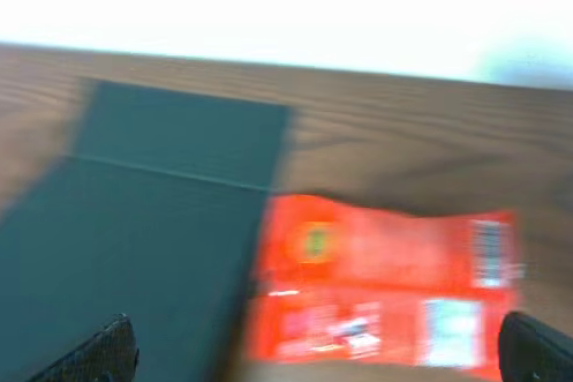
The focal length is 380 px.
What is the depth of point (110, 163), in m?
0.318
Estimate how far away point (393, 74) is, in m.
0.320
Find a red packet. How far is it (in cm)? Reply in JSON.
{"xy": [389, 289], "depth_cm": 23.7}
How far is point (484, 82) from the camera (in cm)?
30.9
